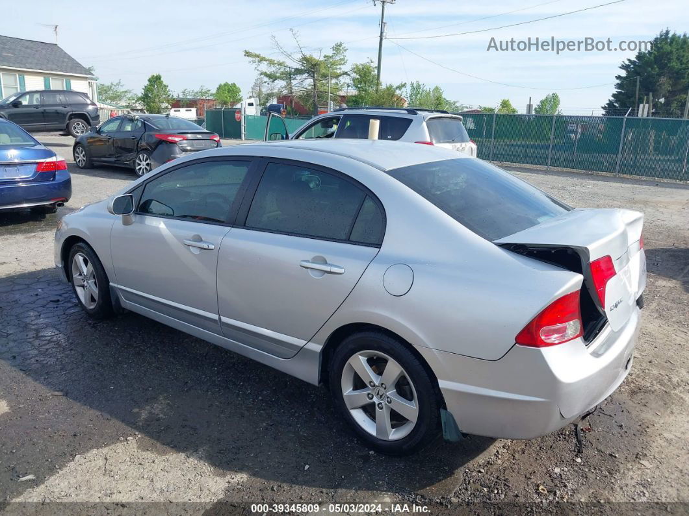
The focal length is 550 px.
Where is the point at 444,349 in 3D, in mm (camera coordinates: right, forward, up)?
(474, 2621, -433)

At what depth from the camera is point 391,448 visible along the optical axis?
117 inches

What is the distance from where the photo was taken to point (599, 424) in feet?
11.0

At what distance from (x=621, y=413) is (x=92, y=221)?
419 centimetres

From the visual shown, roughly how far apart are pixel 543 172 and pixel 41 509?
18593 millimetres

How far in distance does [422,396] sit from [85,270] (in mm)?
3383

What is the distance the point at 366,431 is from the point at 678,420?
1.93 metres

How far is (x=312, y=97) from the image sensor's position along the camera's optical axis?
46.7 meters

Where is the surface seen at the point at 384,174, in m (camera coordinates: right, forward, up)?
(0.22, 3.11, 0.47)

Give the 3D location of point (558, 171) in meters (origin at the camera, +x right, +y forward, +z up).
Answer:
(7.41, 19.20, 3.02)

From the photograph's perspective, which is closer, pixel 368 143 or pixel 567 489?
pixel 567 489

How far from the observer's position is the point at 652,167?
674 inches

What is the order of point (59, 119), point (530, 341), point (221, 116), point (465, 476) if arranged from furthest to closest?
point (221, 116) → point (59, 119) → point (465, 476) → point (530, 341)

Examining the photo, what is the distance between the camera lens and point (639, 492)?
2752 mm

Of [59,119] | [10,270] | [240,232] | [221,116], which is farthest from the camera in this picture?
[221,116]

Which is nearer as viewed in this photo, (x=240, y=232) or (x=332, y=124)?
(x=240, y=232)

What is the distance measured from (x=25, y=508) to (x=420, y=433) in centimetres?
194

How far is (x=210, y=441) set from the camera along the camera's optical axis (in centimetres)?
317

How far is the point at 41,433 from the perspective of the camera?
3221 millimetres

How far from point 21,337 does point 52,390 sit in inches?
42.6

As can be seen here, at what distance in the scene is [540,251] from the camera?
267 centimetres

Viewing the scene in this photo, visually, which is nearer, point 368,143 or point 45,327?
point 368,143

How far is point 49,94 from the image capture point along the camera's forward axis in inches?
834
